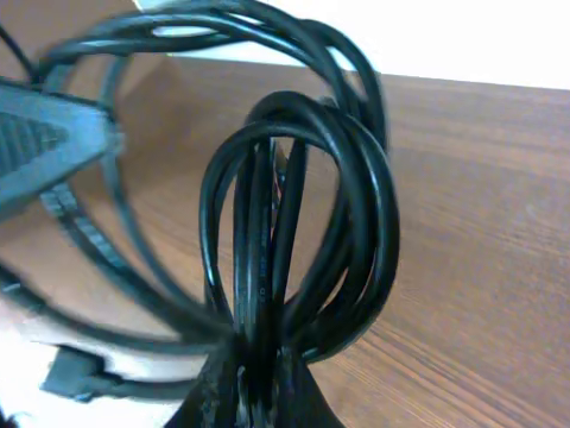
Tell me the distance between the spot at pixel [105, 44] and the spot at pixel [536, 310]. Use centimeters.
I'd say 40.5 cm.
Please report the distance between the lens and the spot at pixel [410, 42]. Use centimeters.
Somewhere near 58.8 cm.
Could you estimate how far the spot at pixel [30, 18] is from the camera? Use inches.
I'd estimate 29.6 in.
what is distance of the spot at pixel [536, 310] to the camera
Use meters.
Roughly 0.366 m from the viewpoint.
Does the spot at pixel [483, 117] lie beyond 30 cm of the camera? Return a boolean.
True
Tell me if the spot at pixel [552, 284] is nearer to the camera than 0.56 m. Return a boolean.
True
